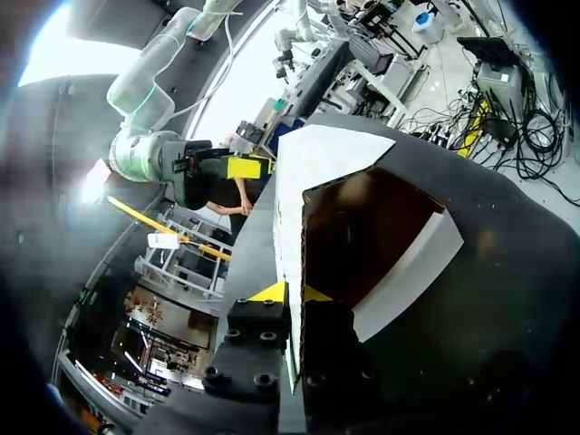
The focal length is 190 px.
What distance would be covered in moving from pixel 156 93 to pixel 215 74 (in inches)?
179.82

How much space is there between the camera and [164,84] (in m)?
2.58

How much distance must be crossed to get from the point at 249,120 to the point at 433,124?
4224mm

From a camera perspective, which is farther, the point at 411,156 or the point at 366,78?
the point at 366,78

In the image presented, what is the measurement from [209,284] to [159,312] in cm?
111.8

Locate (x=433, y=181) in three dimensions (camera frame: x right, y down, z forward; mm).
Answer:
(105, -23, 112)

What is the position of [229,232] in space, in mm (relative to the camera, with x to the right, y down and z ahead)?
(-1320, 414, 3931)

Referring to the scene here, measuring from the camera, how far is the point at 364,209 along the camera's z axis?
17.2cm

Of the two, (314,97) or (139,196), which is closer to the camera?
(314,97)

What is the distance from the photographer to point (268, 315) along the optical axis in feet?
0.24

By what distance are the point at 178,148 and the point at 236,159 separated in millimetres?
112

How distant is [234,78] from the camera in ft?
11.75

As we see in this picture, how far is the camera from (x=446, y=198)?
98mm

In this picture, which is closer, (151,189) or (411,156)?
(411,156)

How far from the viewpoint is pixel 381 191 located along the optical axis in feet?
0.53

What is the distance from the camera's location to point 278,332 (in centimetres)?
6.9

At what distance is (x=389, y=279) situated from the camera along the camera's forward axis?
111 mm

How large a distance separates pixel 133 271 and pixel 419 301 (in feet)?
12.82

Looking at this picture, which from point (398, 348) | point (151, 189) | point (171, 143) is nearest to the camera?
point (398, 348)

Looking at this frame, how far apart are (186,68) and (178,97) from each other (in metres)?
0.77

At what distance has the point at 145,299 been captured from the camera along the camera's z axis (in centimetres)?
233.0

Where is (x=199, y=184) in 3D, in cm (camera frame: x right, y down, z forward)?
(-14.2, -4.4, 27.2)

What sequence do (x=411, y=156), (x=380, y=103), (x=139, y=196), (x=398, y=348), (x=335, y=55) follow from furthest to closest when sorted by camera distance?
(x=139, y=196) > (x=380, y=103) > (x=335, y=55) > (x=411, y=156) > (x=398, y=348)
